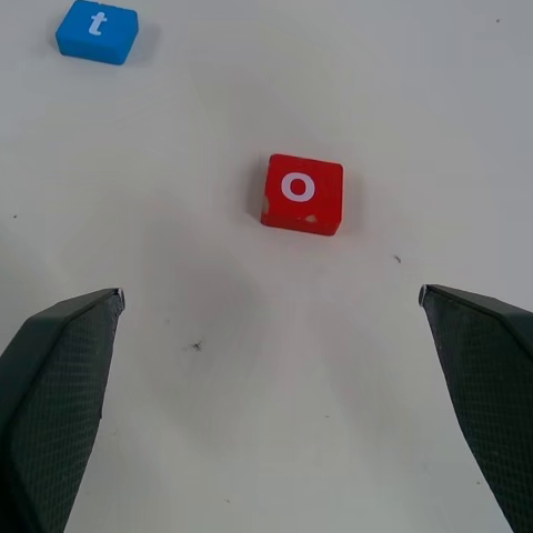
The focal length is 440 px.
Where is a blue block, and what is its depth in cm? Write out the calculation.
Position in the image: (97, 32)
Edge pixels: (60, 24), (134, 39)
Span in the image = √((134 - 60)² + (39 - 24)²) = 76 px
Actual span ≈ 3.4 cm
Depth = focal length · actual span / span in the image = 440 · 3.4 / 76 = 19.7 cm
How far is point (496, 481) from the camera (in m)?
0.07
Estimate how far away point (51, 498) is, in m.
0.07
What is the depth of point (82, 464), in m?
0.08
